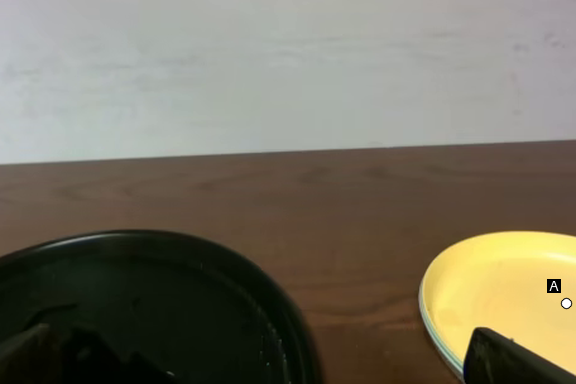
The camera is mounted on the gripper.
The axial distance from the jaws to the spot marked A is 0.180 m.
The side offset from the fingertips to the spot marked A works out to 0.232 m right.
